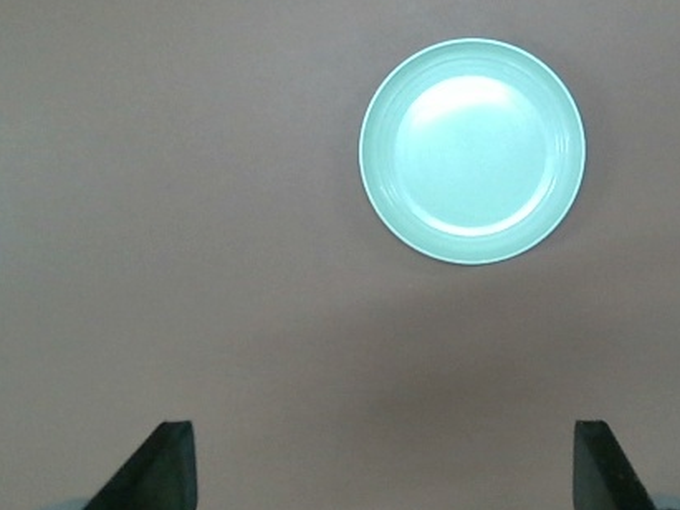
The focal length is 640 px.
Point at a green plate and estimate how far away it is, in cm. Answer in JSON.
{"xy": [472, 139], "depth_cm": 58.2}
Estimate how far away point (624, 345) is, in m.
0.598
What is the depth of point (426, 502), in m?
0.612
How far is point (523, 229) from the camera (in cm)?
58.0
